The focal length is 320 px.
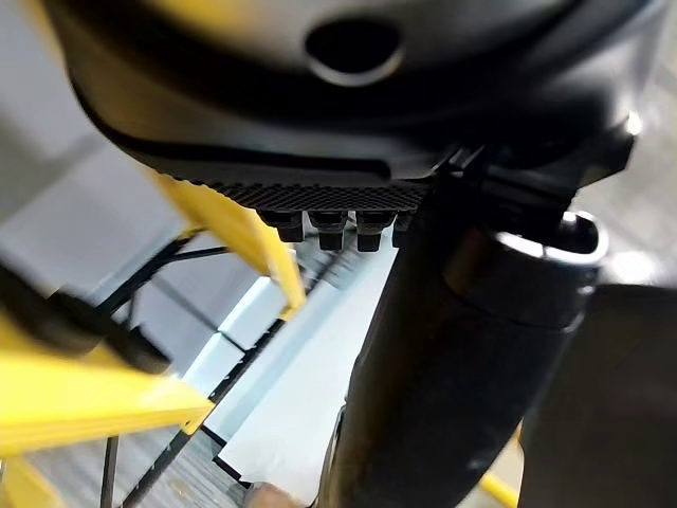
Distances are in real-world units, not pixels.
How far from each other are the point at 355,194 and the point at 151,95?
0.05 meters

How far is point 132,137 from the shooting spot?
6.2 centimetres

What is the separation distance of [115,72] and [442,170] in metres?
0.06

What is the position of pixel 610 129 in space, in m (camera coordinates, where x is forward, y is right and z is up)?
(0.052, 0.043, 0.023)

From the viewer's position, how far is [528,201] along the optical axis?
62mm

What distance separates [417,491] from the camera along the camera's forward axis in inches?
3.34

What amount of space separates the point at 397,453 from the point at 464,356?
3.3 centimetres

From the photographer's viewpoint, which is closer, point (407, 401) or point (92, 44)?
point (92, 44)

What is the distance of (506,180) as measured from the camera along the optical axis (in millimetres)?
61

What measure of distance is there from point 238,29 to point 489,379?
0.258 ft

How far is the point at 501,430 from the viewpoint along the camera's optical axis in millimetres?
76

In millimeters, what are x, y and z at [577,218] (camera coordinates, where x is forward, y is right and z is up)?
(66, 46, 11)

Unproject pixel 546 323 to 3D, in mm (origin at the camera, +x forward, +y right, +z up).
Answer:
(64, 39, -11)

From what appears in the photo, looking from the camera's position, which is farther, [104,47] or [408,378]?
[408,378]

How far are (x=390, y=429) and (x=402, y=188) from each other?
0.06 metres

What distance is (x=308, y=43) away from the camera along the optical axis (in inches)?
1.78

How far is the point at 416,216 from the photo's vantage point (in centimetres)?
7.1

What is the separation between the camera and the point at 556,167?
5.8 cm

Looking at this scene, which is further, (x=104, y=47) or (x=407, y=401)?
(x=407, y=401)

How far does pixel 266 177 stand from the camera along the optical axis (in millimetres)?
68

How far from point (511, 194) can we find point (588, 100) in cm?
1.8
